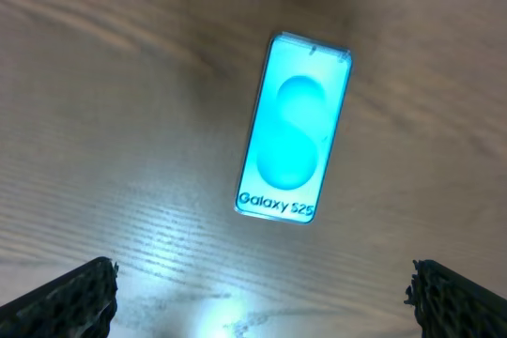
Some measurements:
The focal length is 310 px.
Input: How far must I translate sideways so my jaws align with the phone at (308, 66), in cm?
Output: 3.6 cm to the right
Input: wrist view, how much up or down to line the jaws with the phone, in cm?
Output: 3.9 cm up
Input: tcp to the phone along the approach axis, how far
Measure in cm.
Output: roughly 18.4 cm
